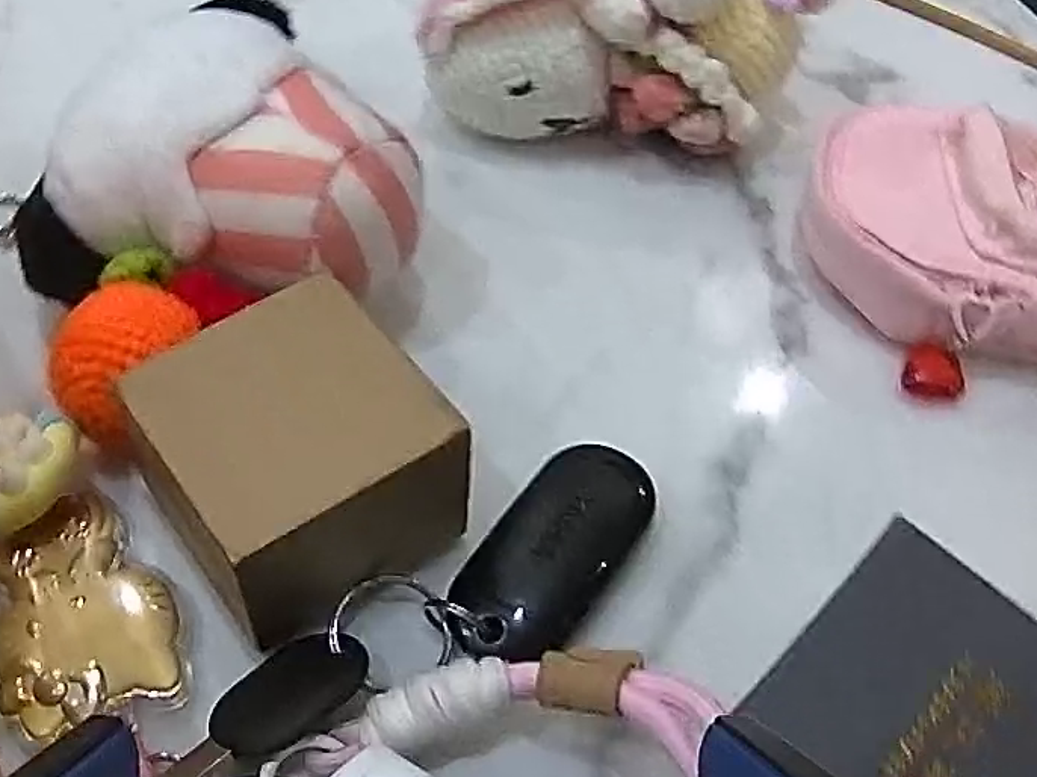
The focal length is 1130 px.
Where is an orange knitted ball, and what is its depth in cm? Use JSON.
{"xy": [120, 328], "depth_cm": 26.3}
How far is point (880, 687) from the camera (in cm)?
21.3
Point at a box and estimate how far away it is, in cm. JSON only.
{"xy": [306, 458], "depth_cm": 23.2}
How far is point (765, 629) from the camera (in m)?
0.259
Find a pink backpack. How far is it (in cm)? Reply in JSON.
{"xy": [968, 233], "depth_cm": 28.7}
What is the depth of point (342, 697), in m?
0.230
